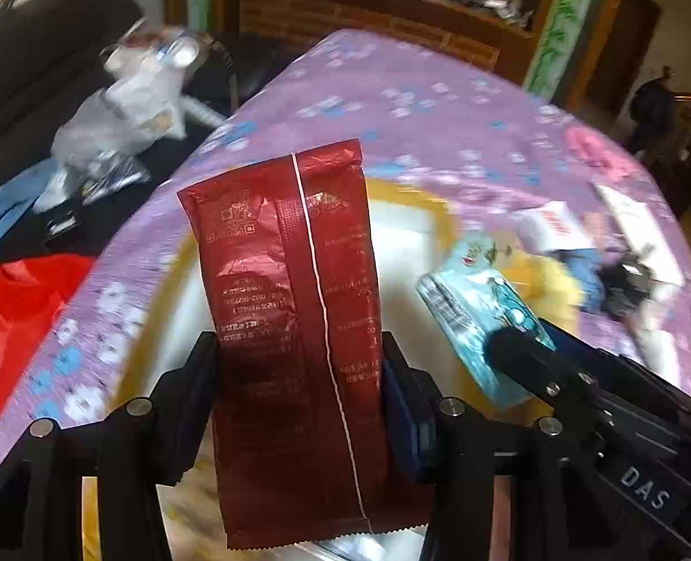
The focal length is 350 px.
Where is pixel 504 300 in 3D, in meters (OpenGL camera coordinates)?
(0.072, -0.010, -0.147)

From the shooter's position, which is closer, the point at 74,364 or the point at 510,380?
the point at 510,380

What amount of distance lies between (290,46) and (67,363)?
1276mm

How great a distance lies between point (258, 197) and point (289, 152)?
21.8 centimetres

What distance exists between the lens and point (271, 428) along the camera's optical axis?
99mm

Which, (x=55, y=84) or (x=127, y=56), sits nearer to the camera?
(x=55, y=84)

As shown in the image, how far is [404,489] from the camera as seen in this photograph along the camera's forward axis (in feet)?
0.323

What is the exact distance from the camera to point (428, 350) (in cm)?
22.7

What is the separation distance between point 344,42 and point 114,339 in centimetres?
62.4

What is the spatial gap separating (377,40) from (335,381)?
0.711 metres

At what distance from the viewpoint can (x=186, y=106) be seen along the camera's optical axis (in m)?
0.852

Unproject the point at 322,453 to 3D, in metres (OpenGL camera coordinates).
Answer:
(-0.005, -0.054, -0.099)

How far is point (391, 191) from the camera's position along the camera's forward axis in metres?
0.263

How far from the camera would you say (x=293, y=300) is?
0.344ft

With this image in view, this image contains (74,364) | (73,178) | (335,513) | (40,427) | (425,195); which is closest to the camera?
(40,427)

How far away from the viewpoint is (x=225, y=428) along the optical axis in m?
0.098

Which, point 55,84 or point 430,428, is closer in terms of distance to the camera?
point 430,428

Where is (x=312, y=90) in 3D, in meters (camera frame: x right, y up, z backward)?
(-0.036, 0.239, -0.395)

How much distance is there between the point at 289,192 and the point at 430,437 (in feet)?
0.283

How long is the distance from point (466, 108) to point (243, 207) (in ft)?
1.614

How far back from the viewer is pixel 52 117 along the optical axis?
0.603 meters

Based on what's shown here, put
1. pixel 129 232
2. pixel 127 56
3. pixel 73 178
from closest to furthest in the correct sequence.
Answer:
pixel 129 232 < pixel 73 178 < pixel 127 56

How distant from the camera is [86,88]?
68.3 cm
